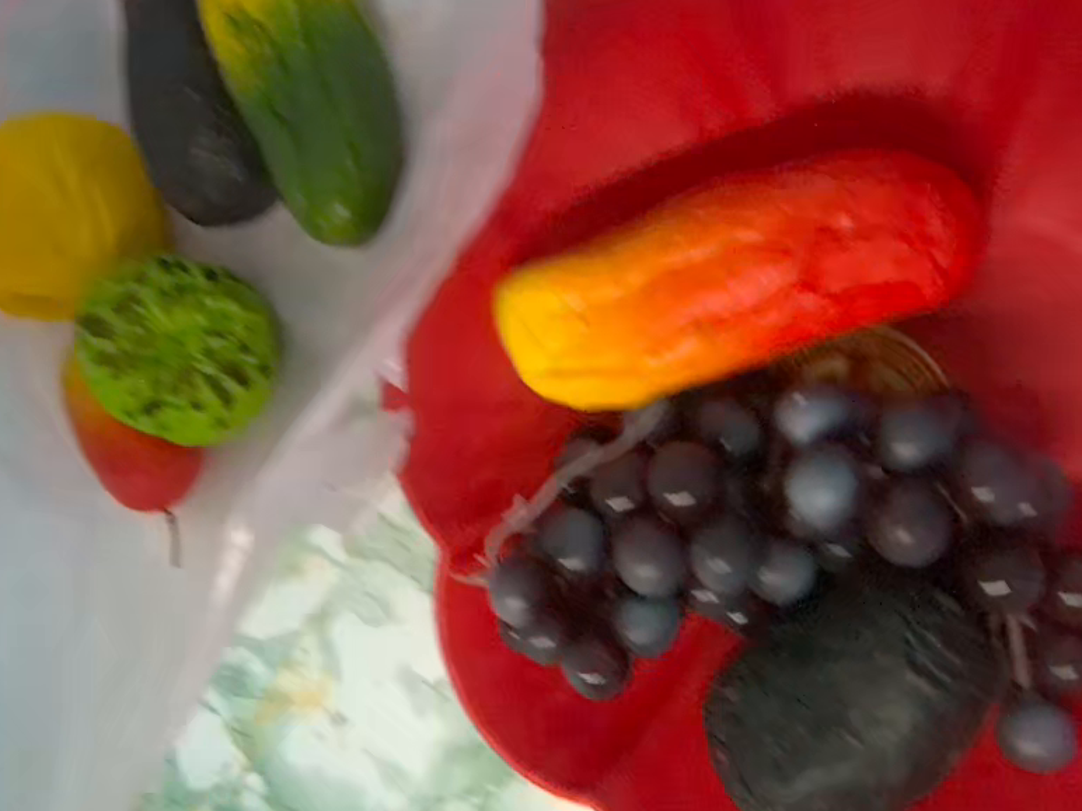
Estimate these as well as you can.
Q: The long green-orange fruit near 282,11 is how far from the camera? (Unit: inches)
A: approximately 11.4 in
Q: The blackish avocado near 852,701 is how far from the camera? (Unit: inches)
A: approximately 8.6 in
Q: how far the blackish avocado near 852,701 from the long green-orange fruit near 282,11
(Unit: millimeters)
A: approximately 250 mm
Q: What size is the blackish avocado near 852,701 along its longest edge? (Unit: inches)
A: approximately 2.8 in
